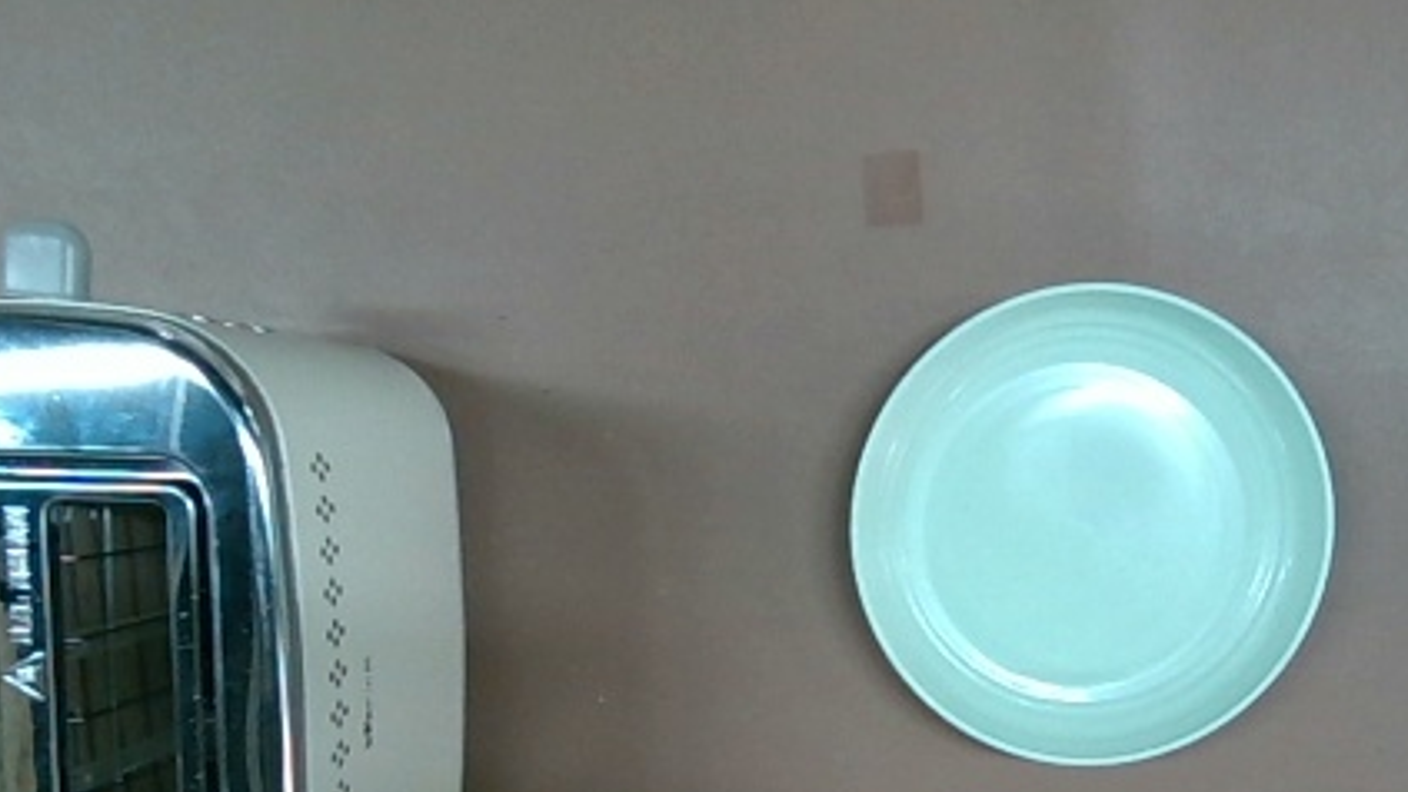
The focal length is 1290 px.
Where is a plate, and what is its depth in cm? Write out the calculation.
Pixel: (1093, 494)
Endpoints: (853, 524), (1333, 524)
Size in pixels = 1333 - 853 = 480 px
True size: about 20.0 cm
Distance = focal length * true size / size in pixels = 1290 * 20.0 / 480 = 53.8 cm
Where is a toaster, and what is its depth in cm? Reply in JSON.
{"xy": [204, 507], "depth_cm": 37.2}
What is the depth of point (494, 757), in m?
0.566
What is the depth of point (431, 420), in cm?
51.5
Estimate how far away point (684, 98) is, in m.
0.534
